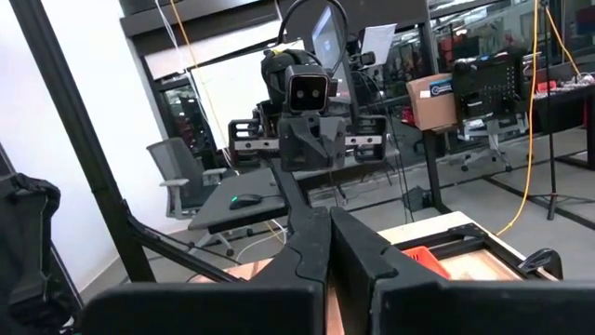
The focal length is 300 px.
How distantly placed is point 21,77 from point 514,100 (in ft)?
11.909

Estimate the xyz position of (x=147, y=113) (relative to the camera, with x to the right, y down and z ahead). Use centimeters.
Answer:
(-174.5, -60.7, 335.7)

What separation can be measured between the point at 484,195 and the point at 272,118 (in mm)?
2728

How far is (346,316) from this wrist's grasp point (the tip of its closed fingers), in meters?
0.036

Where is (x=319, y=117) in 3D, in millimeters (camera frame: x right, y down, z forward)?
(19, -57, 348)

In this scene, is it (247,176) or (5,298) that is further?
(247,176)

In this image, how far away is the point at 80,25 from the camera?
278.2 centimetres

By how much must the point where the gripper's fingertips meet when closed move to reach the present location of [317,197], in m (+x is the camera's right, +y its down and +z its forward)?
(0.154, 0.329, 3.353)

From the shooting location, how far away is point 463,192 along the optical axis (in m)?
2.769

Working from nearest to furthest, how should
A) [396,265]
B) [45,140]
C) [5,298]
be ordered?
1. [396,265]
2. [5,298]
3. [45,140]

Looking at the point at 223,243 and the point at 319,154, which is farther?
the point at 223,243

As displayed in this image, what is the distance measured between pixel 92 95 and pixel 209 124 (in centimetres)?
109.3

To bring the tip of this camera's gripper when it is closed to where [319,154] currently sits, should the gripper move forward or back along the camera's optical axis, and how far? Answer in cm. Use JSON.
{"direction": "forward", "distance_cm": 17.4}

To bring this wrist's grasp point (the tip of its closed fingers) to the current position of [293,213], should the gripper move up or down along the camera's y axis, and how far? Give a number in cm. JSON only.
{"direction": "down", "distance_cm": 7.7}

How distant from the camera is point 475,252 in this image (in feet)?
2.074

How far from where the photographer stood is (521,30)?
343.7 centimetres

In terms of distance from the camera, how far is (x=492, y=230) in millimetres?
2099

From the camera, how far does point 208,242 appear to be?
3004mm

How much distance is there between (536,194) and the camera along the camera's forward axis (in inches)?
93.49

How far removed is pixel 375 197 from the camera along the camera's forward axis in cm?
309.5

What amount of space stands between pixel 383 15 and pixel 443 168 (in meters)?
1.829

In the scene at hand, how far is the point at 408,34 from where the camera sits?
11.256 ft

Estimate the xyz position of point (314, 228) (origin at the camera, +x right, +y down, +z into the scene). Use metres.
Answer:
(0.003, 0.017, 0.084)

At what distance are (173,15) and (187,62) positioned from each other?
1.592 ft

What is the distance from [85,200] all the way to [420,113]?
3.048 m

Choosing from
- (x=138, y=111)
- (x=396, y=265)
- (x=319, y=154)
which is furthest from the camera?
(x=138, y=111)
